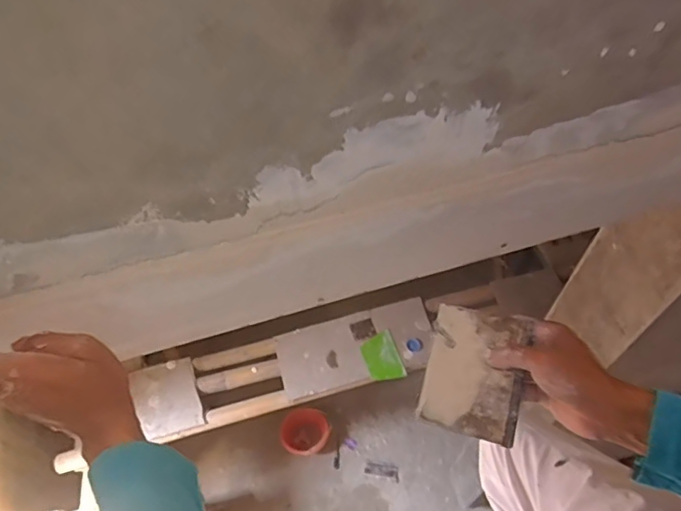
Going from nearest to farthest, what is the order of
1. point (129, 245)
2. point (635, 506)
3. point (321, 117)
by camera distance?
1. point (321, 117)
2. point (129, 245)
3. point (635, 506)

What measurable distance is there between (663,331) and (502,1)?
1.40 m

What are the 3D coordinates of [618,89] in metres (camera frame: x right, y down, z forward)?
(0.225, -0.135, 0.424)

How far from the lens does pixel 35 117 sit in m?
0.29

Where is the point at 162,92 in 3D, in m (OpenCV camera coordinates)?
(-0.104, -0.095, 0.305)

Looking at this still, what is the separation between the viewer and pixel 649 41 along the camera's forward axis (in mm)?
391

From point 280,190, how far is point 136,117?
0.12 m

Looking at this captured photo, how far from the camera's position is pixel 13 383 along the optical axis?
368mm

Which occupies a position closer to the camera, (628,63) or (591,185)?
(628,63)

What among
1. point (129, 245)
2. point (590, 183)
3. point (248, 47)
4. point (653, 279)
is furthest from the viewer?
point (653, 279)

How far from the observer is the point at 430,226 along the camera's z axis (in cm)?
50.8

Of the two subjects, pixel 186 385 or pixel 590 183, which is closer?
pixel 590 183

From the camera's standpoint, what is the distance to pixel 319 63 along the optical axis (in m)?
0.32

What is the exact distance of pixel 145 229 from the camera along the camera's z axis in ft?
1.28

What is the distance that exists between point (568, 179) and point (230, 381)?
2279mm

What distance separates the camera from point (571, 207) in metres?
0.56

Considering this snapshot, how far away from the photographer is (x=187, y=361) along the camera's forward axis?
2.48 metres

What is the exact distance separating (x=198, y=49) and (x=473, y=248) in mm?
375

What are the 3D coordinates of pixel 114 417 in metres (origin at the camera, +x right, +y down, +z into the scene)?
(-0.175, 0.125, 0.403)

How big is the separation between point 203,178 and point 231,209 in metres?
0.04

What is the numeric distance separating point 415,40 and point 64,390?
1.135 ft

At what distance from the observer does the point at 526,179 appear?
493 millimetres
